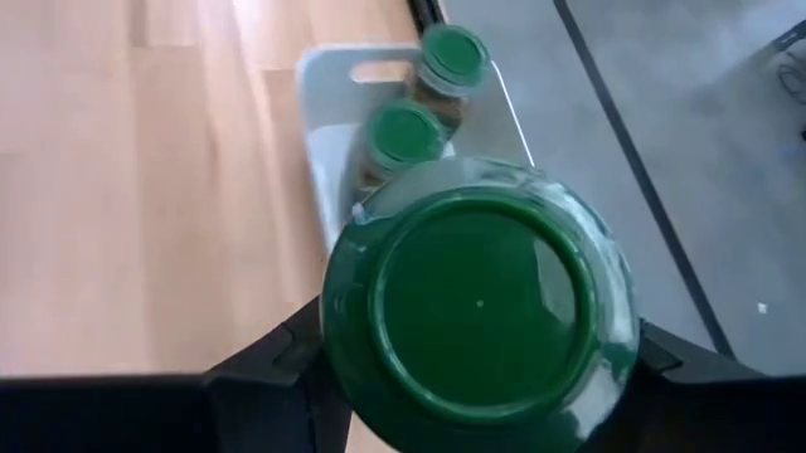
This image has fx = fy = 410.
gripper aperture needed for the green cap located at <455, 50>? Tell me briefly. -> For the green cap located at <455, 50>, the width is 0.044 metres.
